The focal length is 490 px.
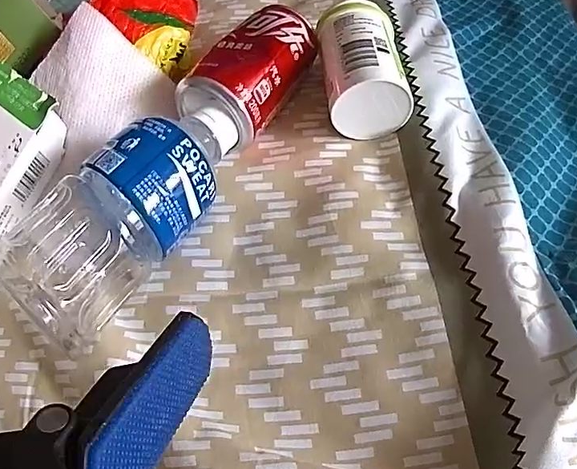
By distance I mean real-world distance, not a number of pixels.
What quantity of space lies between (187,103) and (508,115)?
0.205 m

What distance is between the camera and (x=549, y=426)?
0.170 meters

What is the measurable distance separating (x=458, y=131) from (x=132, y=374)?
0.252m

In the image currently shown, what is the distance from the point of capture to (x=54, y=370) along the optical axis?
0.753 ft

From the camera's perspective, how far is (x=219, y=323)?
0.786ft

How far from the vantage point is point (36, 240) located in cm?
26.5

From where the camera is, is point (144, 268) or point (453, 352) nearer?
point (453, 352)

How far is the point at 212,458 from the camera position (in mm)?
191

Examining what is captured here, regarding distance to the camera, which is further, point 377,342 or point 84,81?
point 84,81

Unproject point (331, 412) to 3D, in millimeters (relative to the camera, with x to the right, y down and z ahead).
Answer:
(16, 78, 207)

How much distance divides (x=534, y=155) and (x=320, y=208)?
0.135m

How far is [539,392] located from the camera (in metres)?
0.184

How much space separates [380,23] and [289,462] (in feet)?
0.846

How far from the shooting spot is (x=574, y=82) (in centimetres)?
32.1

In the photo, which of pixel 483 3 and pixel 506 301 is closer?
pixel 506 301

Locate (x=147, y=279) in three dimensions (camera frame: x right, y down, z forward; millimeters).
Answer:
(-76, 25, 257)

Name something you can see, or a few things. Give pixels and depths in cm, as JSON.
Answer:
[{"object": "patchwork cloth", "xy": [340, 301], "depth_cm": 23.8}]

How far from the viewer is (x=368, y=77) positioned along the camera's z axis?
26.2 cm
